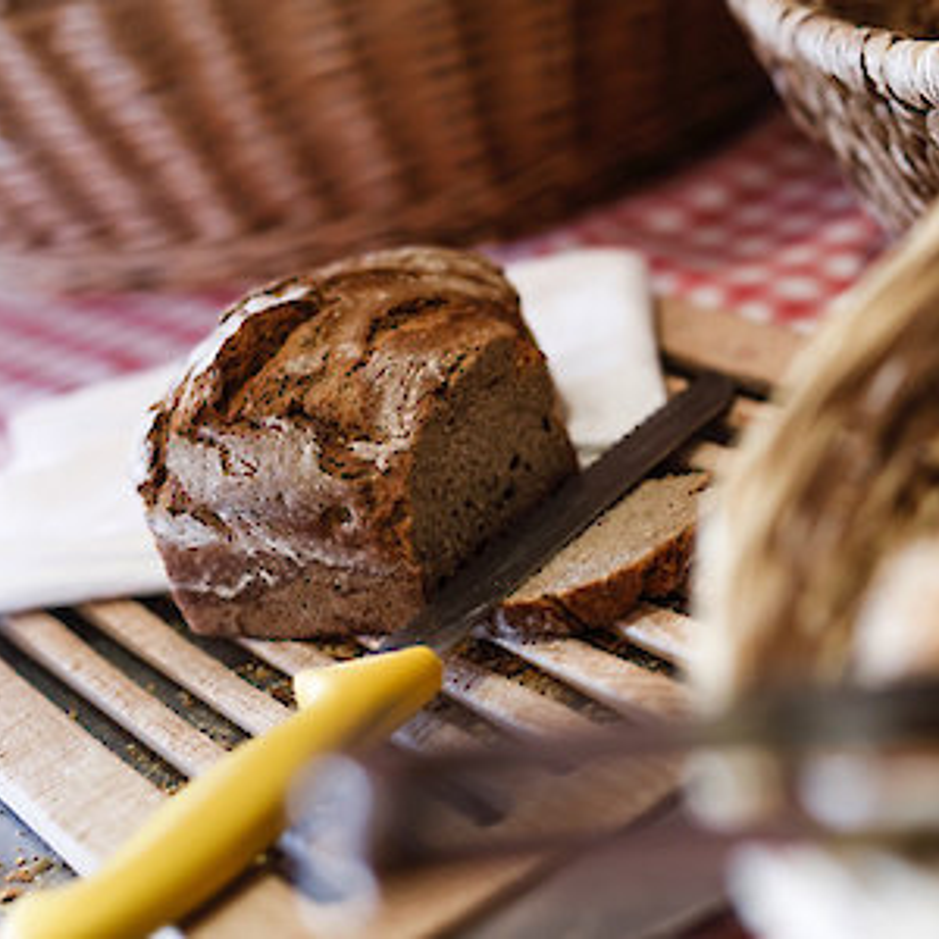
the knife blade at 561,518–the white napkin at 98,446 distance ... 226mm
